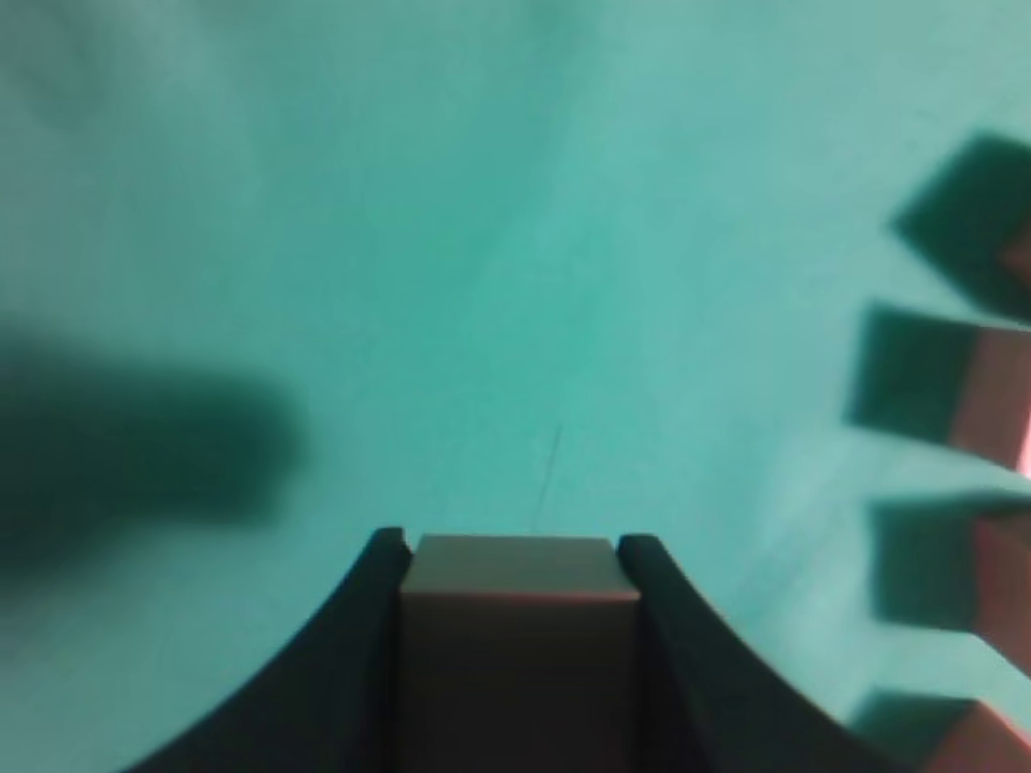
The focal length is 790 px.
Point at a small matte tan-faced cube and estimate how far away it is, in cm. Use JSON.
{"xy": [993, 414], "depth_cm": 17.8}
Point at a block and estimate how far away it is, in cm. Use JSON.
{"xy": [517, 624], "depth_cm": 9.4}
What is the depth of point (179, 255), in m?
0.20
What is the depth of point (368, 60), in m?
0.20
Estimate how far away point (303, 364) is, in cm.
20.0
